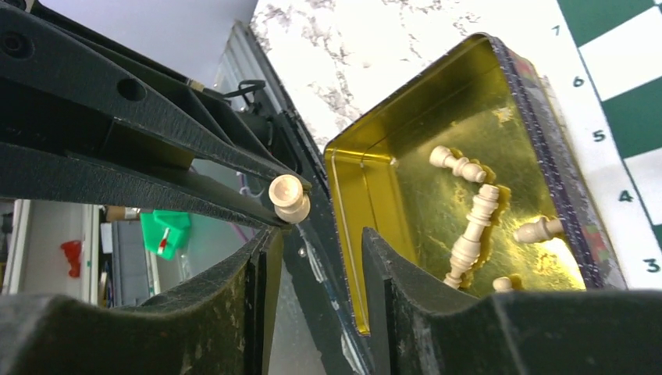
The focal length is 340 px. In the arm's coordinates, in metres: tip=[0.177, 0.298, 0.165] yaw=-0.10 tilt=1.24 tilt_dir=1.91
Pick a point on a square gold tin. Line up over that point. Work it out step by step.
Square gold tin: pixel (472, 107)
Going straight down, the gripper lands at: (479, 234)
Error right in the picture ≈ -0.002 m
Error up in the picture ≈ 0.094 m
Picture right, in the arm's axes = (cos(yaw), sin(yaw)) = (cos(-0.10), sin(-0.10)) = (0.995, -0.100)
Picture up, in the arm's axes = (-sin(yaw), cos(yaw)) = (0.100, 0.995)
Move = error right · picture right + error up · picture up = -0.002 · (0.995, -0.100) + 0.094 · (0.100, 0.995) = (0.007, 0.094) m
Target = tip + move = (0.177, 0.298) + (0.007, 0.094) = (0.184, 0.392) m
Length of the move = √(0.007² + 0.094²) = 0.094 m
Lined up to begin with (within 0.02 m)? 0.094 ≥ 0.02, so no
